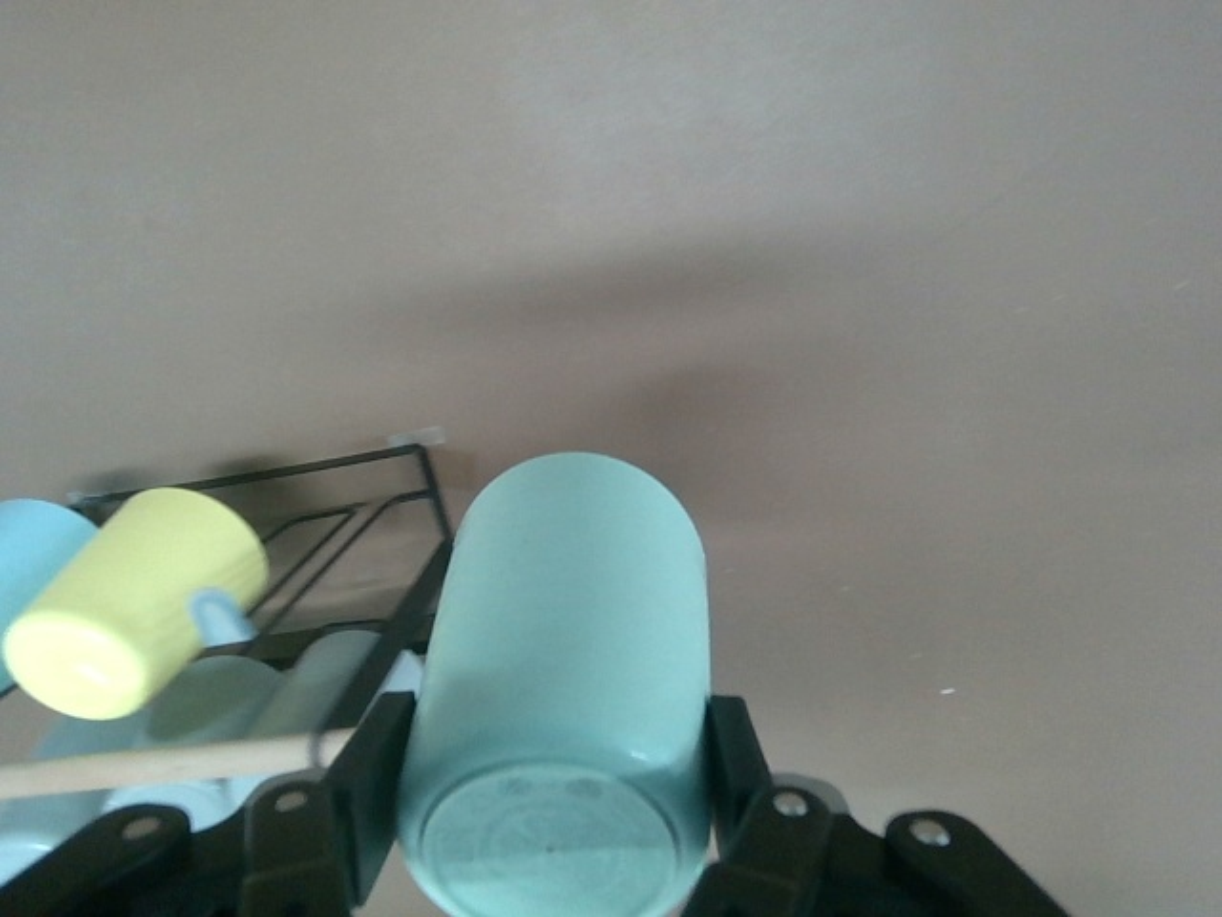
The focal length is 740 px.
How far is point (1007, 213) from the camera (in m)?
0.360
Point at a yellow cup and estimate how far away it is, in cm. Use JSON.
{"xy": [107, 631], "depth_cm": 28.6}
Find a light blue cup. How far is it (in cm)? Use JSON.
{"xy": [554, 801], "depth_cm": 12.0}
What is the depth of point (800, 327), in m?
0.386
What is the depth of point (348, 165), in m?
0.370
